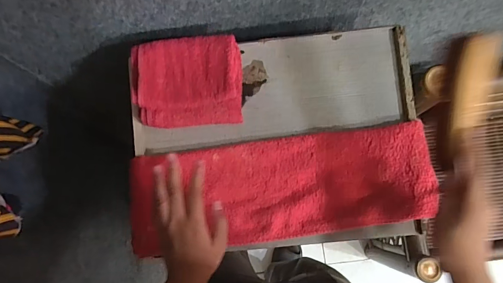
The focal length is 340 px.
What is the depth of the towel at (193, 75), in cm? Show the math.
Opposite edges: (131, 79), (242, 79)
Physical span ≈ 15.6 cm
Span in pixels = 242 - 131 = 111 px
Distance from the camera = focal length · physical span / span in pixels = 340 · 15.6 / 111 = 47.8 cm
